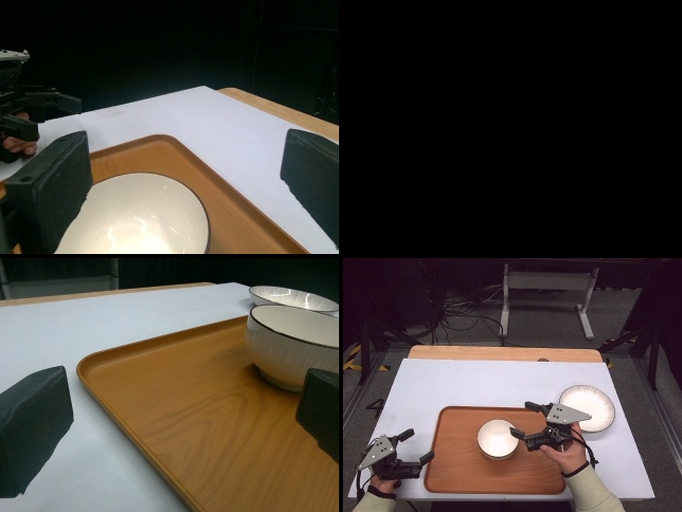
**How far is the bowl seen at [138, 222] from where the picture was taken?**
20.5 cm.

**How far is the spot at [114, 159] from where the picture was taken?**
34.4 cm.

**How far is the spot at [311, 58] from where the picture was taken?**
132.5 cm.

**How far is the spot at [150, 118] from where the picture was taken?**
46.8 cm.

